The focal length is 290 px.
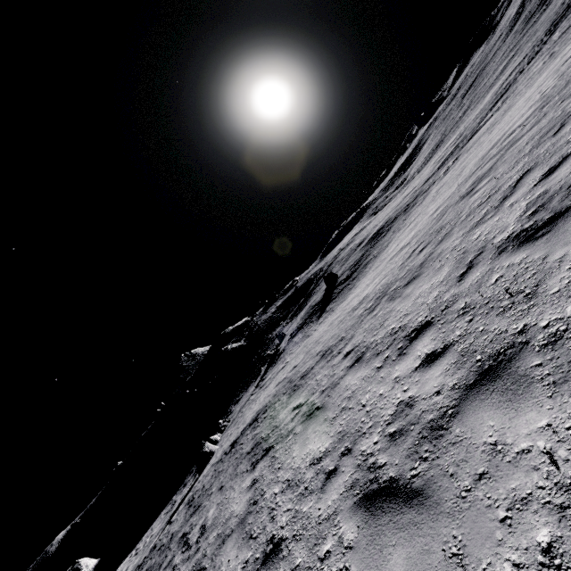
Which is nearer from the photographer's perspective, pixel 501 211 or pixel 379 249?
pixel 501 211

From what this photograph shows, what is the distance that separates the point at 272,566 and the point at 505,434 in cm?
363

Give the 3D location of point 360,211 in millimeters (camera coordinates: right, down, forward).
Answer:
(17659, -17450, 66875)

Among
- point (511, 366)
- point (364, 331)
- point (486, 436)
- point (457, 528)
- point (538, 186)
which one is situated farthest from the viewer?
point (364, 331)

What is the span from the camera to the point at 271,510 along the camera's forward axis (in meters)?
5.14

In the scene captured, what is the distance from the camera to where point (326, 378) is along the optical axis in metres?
8.16

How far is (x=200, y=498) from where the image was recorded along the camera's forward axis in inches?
487

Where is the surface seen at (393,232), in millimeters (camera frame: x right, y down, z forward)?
(8014, -3957, 21281)

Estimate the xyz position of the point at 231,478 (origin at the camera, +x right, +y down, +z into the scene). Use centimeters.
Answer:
(-182, 650, 961)

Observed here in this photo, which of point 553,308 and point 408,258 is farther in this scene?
point 408,258

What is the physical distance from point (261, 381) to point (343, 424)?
22.0m

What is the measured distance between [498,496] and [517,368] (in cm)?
118

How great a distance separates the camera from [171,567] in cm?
840

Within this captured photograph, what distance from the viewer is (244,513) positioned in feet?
20.4

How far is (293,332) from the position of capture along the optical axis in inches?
1167

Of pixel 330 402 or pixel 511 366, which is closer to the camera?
pixel 511 366

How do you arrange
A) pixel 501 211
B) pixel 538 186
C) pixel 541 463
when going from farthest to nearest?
1. pixel 501 211
2. pixel 538 186
3. pixel 541 463

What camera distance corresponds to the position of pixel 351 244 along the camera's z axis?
37.0m

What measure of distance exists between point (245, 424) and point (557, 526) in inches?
625

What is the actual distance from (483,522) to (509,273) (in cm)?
314

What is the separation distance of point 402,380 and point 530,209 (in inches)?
140

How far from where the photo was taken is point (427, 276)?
6.86 meters

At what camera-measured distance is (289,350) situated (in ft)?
78.9
